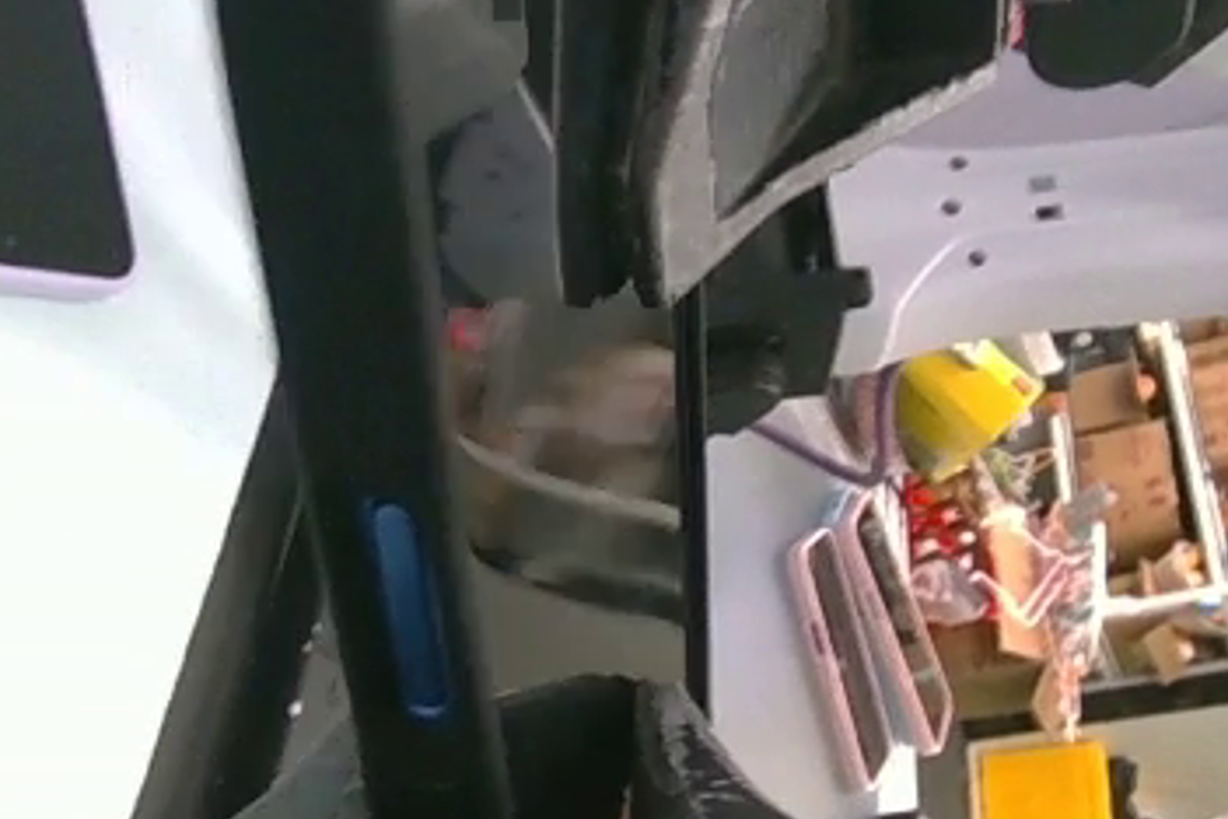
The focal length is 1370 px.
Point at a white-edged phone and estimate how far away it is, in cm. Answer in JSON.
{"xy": [827, 617], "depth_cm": 83.3}
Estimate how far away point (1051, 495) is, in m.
4.322
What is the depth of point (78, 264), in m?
0.352
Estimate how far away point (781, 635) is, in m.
0.771
